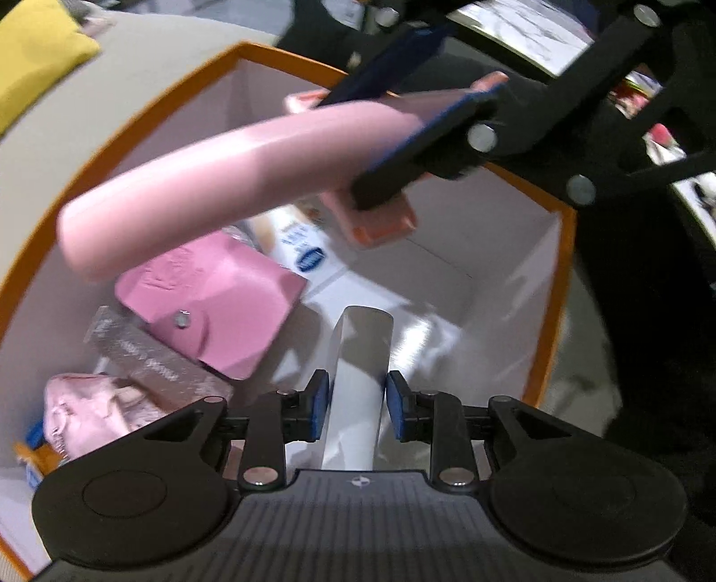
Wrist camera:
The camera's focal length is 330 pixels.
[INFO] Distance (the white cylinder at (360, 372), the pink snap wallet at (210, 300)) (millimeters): 89
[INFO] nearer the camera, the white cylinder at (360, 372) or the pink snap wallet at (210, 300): white cylinder
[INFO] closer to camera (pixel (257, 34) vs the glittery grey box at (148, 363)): glittery grey box at (148, 363)
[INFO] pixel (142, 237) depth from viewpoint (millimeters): 78
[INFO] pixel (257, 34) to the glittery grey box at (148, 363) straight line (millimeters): 433
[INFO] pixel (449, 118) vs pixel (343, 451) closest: pixel (449, 118)
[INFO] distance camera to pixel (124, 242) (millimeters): 76
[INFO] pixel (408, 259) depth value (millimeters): 239
